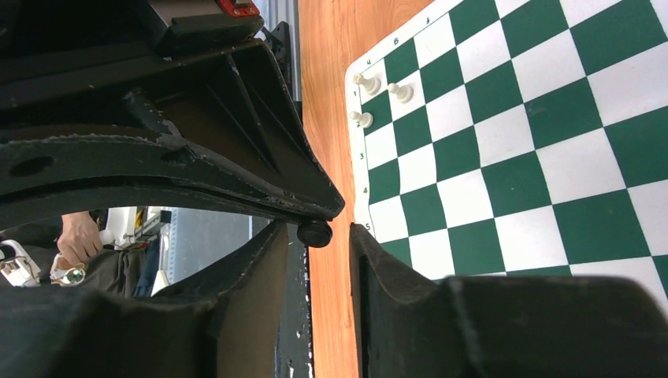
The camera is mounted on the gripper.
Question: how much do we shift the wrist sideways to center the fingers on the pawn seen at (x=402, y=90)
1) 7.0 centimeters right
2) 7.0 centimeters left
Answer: 1

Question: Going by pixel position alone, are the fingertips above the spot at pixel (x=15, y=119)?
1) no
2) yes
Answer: 1

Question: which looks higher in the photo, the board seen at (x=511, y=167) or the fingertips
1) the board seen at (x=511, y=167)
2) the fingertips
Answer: 1

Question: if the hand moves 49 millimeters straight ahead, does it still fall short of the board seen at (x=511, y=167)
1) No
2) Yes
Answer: 2

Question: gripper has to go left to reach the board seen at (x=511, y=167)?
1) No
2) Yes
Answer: 1

